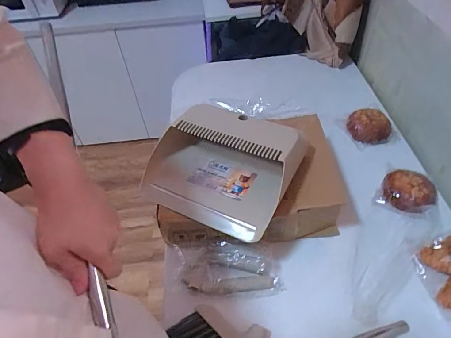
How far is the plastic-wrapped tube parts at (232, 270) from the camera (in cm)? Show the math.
Edge pixels: (180, 268), (279, 271)
Actual span: about 18.4 cm
Span in pixels = sqrt((279 - 180)^2 + (271 - 268)^2) = 99 px
Focal length: about 330 px
Distance from the camera = focal length * actual span / span in pixels = 330 * 18.4 / 99 = 61.3 cm
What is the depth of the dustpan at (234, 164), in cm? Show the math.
Edge pixels: (161, 137), (285, 193)
Actual span: about 25.9 cm
Span in pixels = sqrt((285 - 161)^2 + (193 - 137)^2) = 136 px
Distance from the camera = focal length * actual span / span in pixels = 330 * 25.9 / 136 = 62.8 cm
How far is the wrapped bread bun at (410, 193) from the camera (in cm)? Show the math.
Edge pixels: (376, 199), (437, 199)
Actual span: about 12.7 cm
Span in pixels = 437 - 376 = 61 px
Distance from the camera = focal length * actual span / span in pixels = 330 * 12.7 / 61 = 68.7 cm
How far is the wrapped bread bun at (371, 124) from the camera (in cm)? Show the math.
Edge pixels: (346, 125), (391, 125)
Actual span: about 11.5 cm
Span in pixels = 391 - 346 = 45 px
Distance from the camera = focal length * actual span / span in pixels = 330 * 11.5 / 45 = 84.3 cm
